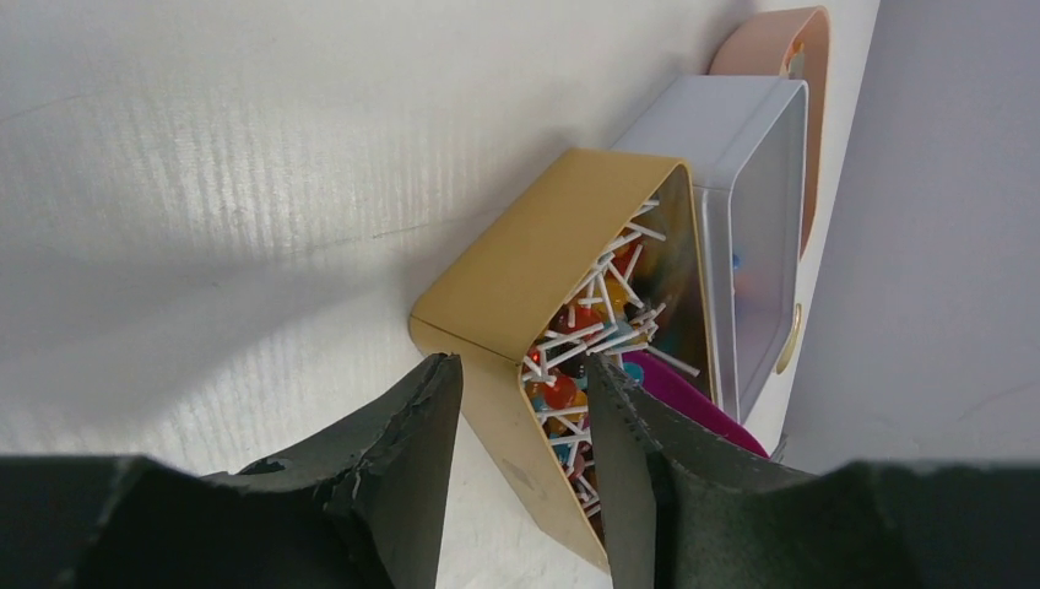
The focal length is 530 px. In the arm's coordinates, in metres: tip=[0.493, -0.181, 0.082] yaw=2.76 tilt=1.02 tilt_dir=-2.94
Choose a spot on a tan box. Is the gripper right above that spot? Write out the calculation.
Tan box: at (540, 246)
Where the gripper would land: (501, 358)
Offset right in the image: about 0.039 m
Offset up in the image: about 0.022 m
Image right, in the arm's axes = (cos(yaw), sin(yaw)) = (cos(2.76), sin(2.76)) = (-0.928, 0.372)
Image up, in the arm's axes = (-sin(yaw), cos(yaw)) = (-0.372, -0.928)
Move = offset right * image right + offset up * image up = 0.039 * (-0.928, 0.372) + 0.022 * (-0.372, -0.928) = (-0.044, -0.006) m
Goal = tip + move = (0.493, -0.181) + (-0.044, -0.006) = (0.449, -0.187) m
Length of the move = sqrt((-0.044)^2 + (-0.006)^2) = 0.044 m
Lined up (within 0.02 m)? 0.044 >= 0.02, so no
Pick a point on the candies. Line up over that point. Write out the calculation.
Candies: at (589, 331)
Where the gripper would land: (501, 358)
Offset right in the image: about 0.082 m
Offset up in the image: about -0.028 m, ignoring height (the point only appears above the landing spot because of the viewpoint)
Image right, in the arm's axes = (cos(yaw), sin(yaw)) = (cos(2.76), sin(2.76)) = (-0.928, 0.372)
Image up, in the arm's axes = (-sin(yaw), cos(yaw)) = (-0.372, -0.928)
Move = offset right * image right + offset up * image up = 0.082 * (-0.928, 0.372) + (-0.028) * (-0.372, -0.928) = (-0.066, 0.056) m
Goal = tip + move = (0.493, -0.181) + (-0.066, 0.056) = (0.427, -0.125) m
Length of the move = sqrt((-0.066)^2 + 0.056^2) = 0.087 m
Lined up already (within 0.02 m)? 0.087 >= 0.02, so no
